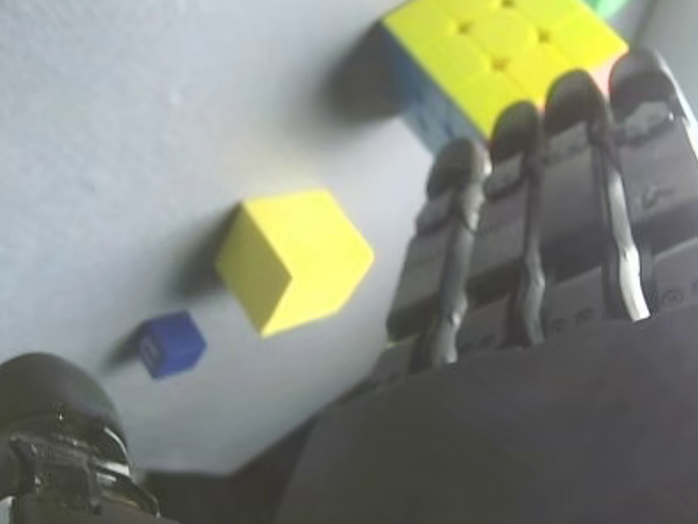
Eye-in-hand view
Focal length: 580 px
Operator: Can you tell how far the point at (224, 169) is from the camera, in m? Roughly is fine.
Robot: The depth of the point at (224, 169) is 0.34 m.
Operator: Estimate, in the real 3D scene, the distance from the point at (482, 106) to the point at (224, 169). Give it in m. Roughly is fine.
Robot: The point at (224, 169) lies at a distance from the point at (482, 106) of about 0.15 m.
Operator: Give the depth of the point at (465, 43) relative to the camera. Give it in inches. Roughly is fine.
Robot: Measured from the camera, the point at (465, 43) is 11 in away.
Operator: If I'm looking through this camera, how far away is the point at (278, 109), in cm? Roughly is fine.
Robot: In this image, the depth of the point at (278, 109) is roughly 32 cm.
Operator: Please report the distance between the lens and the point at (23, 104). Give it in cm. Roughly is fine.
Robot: Relative to the camera, the point at (23, 104) sits at a depth of 25 cm.
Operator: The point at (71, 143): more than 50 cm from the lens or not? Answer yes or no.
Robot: No.
